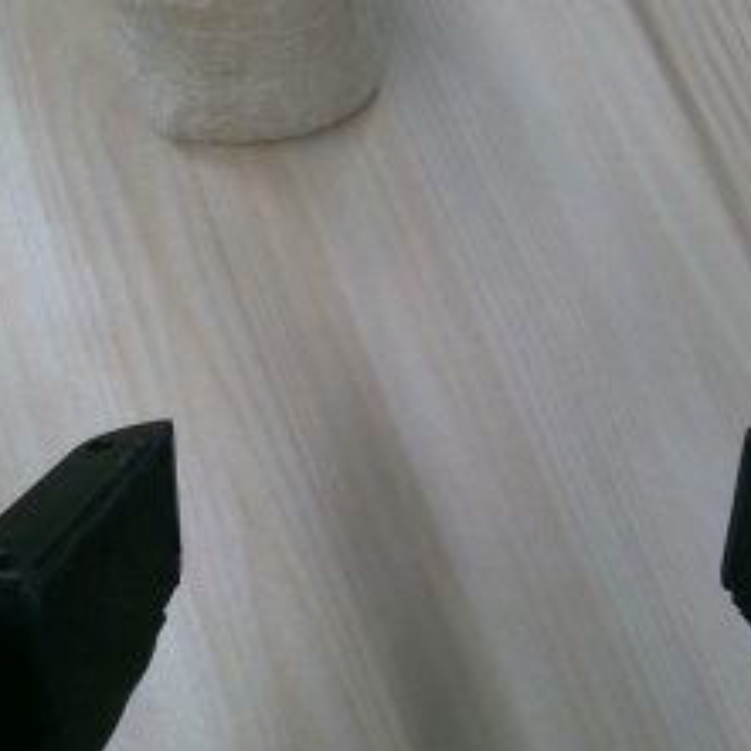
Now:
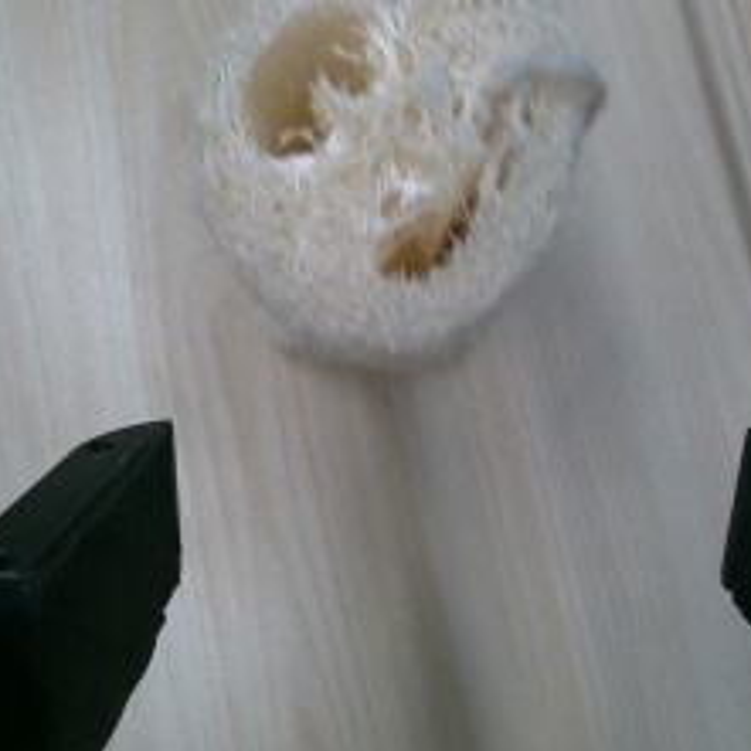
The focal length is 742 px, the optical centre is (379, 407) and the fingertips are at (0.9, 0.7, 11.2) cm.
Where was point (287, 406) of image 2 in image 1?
[188, 199]
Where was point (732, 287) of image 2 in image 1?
[614, 29]
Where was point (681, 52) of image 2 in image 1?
out of view
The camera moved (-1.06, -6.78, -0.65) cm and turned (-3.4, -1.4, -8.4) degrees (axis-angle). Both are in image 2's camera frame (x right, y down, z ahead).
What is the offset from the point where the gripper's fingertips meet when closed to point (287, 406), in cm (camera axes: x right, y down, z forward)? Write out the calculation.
Match in image 1: (188, 199)
Lens distortion: small
Without the rotation = (188, 199) rotated by (3.4, 1.4, 8.4) degrees = (240, 127)
Parallax in y = 127 - 406 = -279 px
Pixels from centre = 127 - 407 = -280 px
Depth = (focal length * move down - pixels from centre * move ahead) / parallax = (742 * (-6.78) - (-280) * (-0.65)) / (-279) = (-5030.76 - 182) / (-279) = -5212.76 / (-279) = 18.7 cm
Right of the camera = (x - centre x) * depth / focal length = (287 - 379) * 18.7 / 742 = -2.3 cm
Down from the camera = (y - centre y) * depth / focal length = (406 - 407) * 18.7 / 742 = 0.0 cm
Offset = (right, down, depth) - fingertips = (-2.3, 0.0, 18.7) - (0.9, 0.7, 11.2) = (-3.2, -0.7, 7.5) cm
Between the fingers? no
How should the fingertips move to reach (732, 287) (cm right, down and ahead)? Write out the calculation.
Match in image 1: (614, 29)
Lens distortion: small
Without the rotation = (614, 29) rotated by (3.4, 1.4, 8.4) degrees = (700, 10)
Parallax in y = 10 - 287 = -277 px
Pixels from centre = 10 - 407 = -397 px
Depth = (focal length * move down - pixels from centre * move ahead) / parallax = (742 * (-6.78) - (-397) * (-0.65)) / (-277) = (-5030.76 - 258.05) / (-277) = -5288.81 / (-277) = 19.1 cm
Right of the camera = (x - centre x) * depth / focal length = (732 - 379) * 19.1 / 742 = 9.1 cm
Down from the camera = (y - centre y) * depth / focal length = (287 - 407) * 19.1 / 742 = -3.1 cm
Offset = (right, down, depth) - fingertips = (9.1, -3.1, 19.1) - (0.9, 0.7, 11.2) = (8.2, -3.8, 7.9) cm
Between the fingers? no
